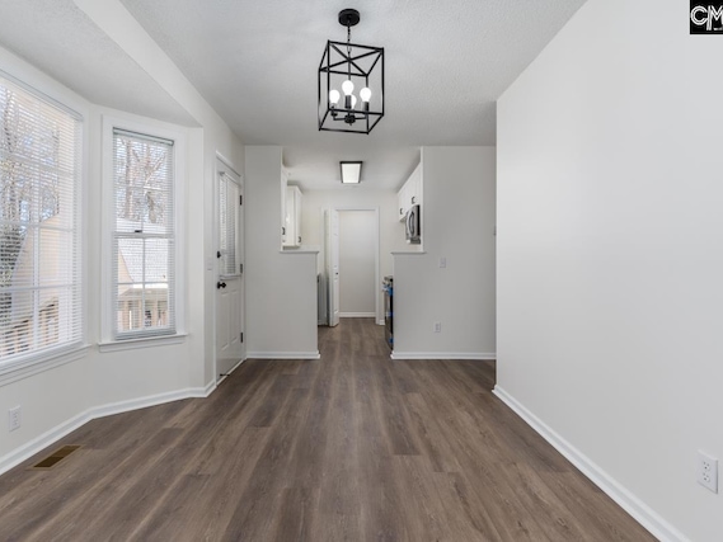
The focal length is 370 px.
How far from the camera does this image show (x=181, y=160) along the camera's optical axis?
2.99 m

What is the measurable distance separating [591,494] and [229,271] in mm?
3350

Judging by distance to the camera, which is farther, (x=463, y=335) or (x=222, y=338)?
(x=463, y=335)

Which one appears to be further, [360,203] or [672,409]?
[360,203]

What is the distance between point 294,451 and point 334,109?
6.52 ft

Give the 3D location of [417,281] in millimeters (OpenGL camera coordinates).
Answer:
(647, -118, -4391)

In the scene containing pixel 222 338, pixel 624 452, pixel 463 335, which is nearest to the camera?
pixel 624 452

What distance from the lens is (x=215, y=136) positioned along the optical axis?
10.9 ft

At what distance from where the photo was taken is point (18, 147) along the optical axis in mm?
2020

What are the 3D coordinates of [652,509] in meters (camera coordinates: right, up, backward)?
(1.19, -0.98, -1.58)

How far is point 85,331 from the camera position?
99.6 inches

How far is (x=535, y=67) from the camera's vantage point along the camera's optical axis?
102 inches

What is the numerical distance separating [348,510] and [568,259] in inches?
69.2

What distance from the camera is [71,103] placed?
2.37 m

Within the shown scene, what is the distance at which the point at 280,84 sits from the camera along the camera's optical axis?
2.85 metres

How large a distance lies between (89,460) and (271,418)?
1.07 metres

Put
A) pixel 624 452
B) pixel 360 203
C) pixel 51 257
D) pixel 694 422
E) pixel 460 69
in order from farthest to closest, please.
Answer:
pixel 360 203, pixel 460 69, pixel 51 257, pixel 624 452, pixel 694 422

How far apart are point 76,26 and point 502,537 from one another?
9.70 ft

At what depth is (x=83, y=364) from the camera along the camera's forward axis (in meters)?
2.51

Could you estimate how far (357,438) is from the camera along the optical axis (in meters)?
2.35

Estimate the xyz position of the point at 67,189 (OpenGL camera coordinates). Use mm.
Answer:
(-1943, 538, -2389)

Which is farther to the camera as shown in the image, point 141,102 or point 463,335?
point 463,335

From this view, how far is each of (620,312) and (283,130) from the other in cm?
329
